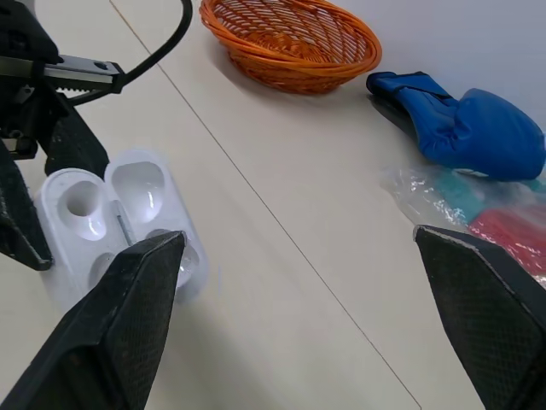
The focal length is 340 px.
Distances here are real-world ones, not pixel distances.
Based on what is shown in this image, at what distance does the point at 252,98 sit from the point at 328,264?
0.259 metres

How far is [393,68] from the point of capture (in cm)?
58.2

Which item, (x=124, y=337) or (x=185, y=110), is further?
(x=185, y=110)

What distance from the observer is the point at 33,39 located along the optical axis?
5.01 inches

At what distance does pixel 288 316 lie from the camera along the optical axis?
0.269 meters

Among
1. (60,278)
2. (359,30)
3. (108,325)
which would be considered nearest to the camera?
(108,325)

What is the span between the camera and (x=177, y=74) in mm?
445

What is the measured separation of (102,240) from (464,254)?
10.2 cm

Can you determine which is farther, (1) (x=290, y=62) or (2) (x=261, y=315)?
(1) (x=290, y=62)

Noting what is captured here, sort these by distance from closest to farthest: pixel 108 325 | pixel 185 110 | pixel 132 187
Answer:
pixel 108 325 < pixel 132 187 < pixel 185 110

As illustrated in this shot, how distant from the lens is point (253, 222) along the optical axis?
32.1 cm

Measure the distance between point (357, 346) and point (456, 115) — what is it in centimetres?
27.9

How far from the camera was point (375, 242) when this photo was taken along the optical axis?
0.348 meters

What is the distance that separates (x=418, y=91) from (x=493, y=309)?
46.2cm

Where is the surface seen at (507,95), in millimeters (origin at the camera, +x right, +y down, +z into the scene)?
(329, -158, 468)

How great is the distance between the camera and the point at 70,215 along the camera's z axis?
103 mm

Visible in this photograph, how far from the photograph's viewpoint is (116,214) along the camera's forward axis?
0.113 meters

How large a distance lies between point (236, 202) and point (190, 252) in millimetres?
210

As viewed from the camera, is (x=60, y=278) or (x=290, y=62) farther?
(x=290, y=62)

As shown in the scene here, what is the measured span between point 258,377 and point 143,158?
177 mm

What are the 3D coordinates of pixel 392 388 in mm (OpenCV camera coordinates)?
(90, 139, 254)

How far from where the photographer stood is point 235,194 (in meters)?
0.338

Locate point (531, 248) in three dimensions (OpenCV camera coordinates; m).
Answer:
(0.260, 0.043, 0.335)
